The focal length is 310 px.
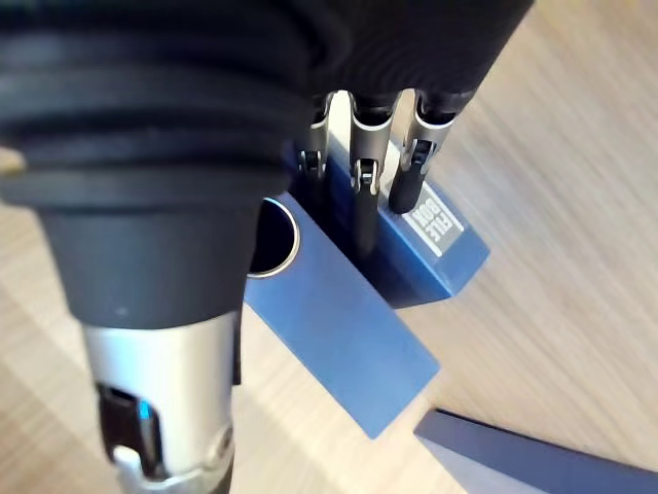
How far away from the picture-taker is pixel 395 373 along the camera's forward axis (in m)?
0.157

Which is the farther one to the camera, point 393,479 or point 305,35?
point 393,479

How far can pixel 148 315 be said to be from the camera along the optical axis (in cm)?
5.2

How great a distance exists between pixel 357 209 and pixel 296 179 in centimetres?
3.7

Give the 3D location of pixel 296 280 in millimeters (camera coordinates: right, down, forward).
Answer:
(-11, 11, 152)

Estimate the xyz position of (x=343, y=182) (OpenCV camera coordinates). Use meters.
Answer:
(0.012, -0.039, 0.159)

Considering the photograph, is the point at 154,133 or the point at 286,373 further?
the point at 286,373

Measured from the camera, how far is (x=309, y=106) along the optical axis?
5.4cm

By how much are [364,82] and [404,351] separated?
0.428 feet

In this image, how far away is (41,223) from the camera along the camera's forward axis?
4.8 centimetres

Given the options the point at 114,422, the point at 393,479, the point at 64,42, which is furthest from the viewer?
the point at 393,479

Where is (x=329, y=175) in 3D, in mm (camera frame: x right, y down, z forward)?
(5, -43, 163)

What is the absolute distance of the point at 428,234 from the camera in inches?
6.19

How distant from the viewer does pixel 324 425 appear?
30.8 cm

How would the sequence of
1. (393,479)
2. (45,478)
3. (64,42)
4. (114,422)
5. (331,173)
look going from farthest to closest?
(393,479) > (45,478) > (331,173) > (114,422) > (64,42)

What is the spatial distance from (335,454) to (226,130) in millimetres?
341

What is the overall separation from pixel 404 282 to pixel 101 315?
5.91 inches

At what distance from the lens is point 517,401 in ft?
0.817

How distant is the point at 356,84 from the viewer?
0.225 ft

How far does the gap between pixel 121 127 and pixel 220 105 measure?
0.013 meters

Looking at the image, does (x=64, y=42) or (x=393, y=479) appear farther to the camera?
(x=393, y=479)

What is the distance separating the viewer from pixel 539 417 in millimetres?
240
